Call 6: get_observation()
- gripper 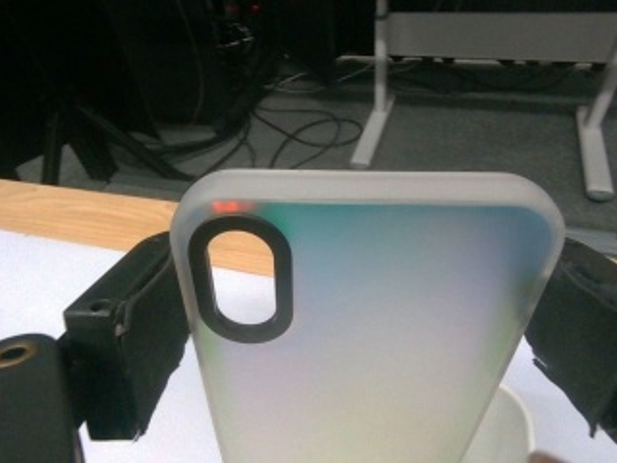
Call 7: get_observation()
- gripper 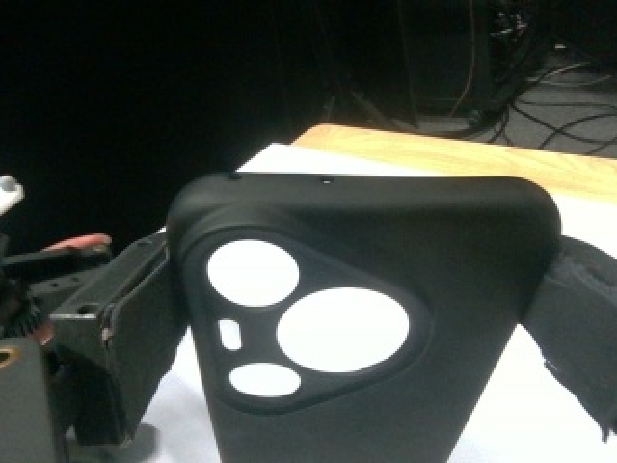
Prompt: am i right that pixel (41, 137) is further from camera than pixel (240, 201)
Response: Yes.

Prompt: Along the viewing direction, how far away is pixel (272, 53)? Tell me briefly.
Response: About 143 centimetres.

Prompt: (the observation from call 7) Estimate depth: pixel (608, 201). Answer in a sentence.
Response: That's 38 centimetres.

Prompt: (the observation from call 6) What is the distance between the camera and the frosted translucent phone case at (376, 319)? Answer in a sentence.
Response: Its depth is about 8 centimetres.

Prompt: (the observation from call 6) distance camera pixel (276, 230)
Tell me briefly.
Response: Roughly 7 centimetres.

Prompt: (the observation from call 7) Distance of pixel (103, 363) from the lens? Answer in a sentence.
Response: The depth is 7 centimetres.

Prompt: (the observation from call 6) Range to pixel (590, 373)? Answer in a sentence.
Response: Pixel (590, 373) sits about 7 centimetres away.

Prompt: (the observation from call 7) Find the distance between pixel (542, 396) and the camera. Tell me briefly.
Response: Estimated at 26 centimetres.

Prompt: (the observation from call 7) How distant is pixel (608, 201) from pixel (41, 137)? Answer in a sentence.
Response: It's about 91 centimetres.

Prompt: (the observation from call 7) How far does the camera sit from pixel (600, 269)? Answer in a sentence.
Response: Its depth is about 7 centimetres.

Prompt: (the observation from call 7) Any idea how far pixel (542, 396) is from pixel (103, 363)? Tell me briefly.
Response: Close to 27 centimetres.

